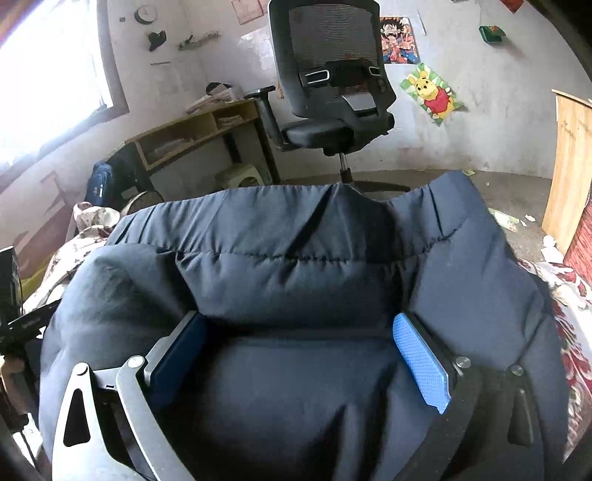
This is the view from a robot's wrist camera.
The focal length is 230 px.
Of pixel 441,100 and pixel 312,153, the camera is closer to pixel 441,100.
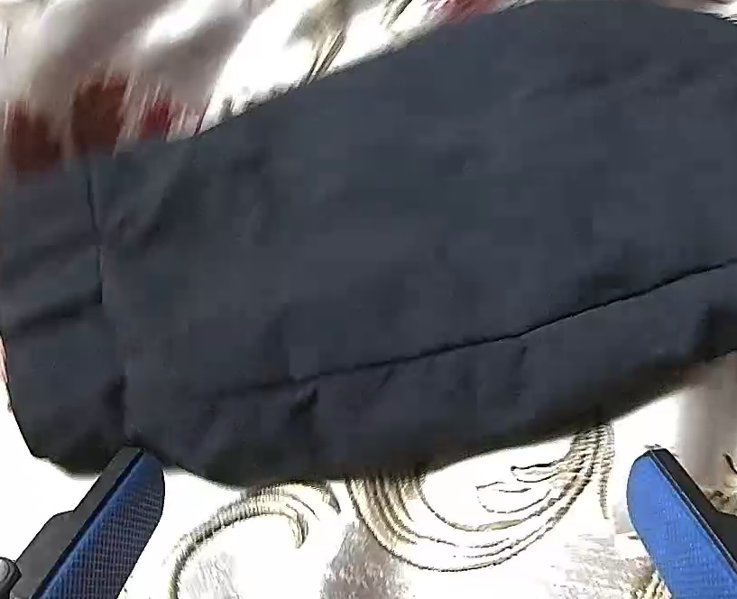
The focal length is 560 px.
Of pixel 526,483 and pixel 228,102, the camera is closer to pixel 526,483.
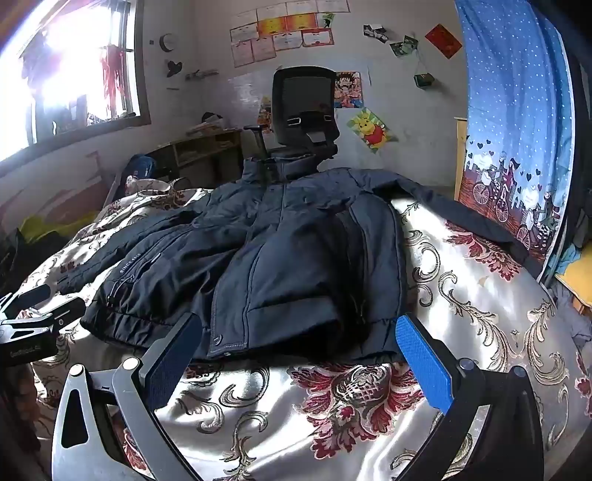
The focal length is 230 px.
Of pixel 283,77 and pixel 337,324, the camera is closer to pixel 337,324.
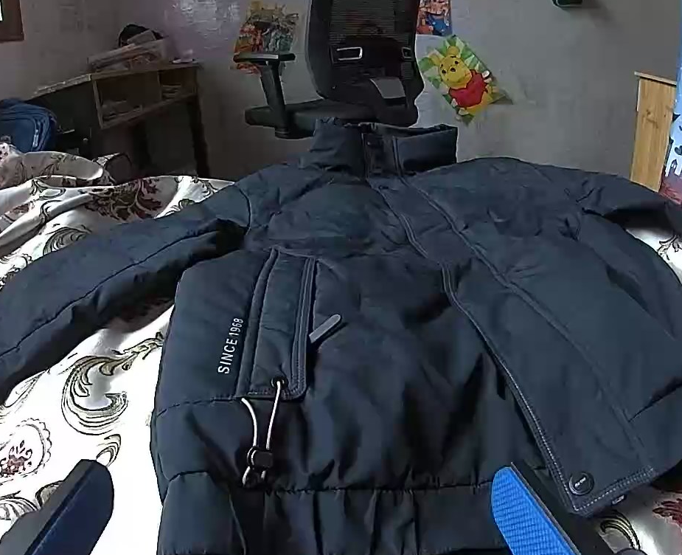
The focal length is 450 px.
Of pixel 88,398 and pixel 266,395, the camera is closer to pixel 266,395.
